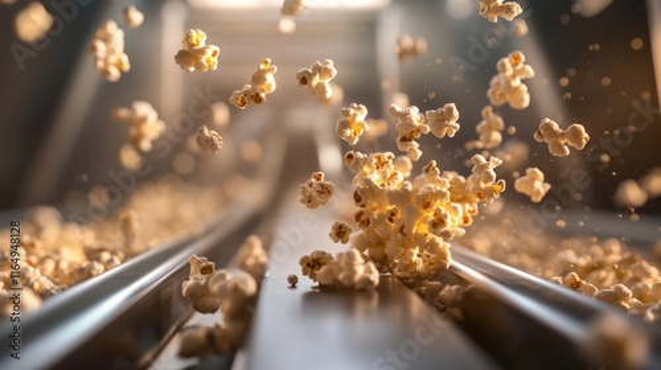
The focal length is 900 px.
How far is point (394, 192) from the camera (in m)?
0.493
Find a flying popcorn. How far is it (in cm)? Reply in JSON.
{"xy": [110, 50], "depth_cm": 62.6}
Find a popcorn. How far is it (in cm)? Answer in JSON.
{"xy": [340, 270], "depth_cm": 47.9}
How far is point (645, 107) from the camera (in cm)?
53.7
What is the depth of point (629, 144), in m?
0.540
